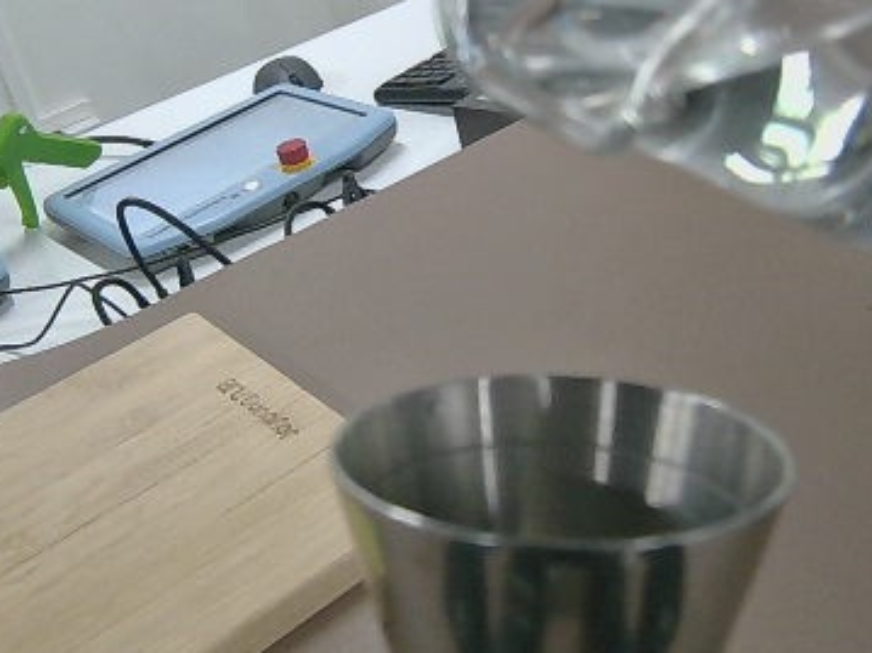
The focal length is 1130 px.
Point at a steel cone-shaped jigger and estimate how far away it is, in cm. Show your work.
Position in the image: (528, 651)
Endpoints: (372, 595), (742, 595)
Span in the image = 742 - 372 = 370 px
Actual span ≈ 3.5 cm
Distance = focal length * actual span / span in the image = 1130 * 3.5 / 370 = 10.7 cm
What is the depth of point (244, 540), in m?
0.46
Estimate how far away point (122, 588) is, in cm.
44.9
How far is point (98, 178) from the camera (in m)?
1.12
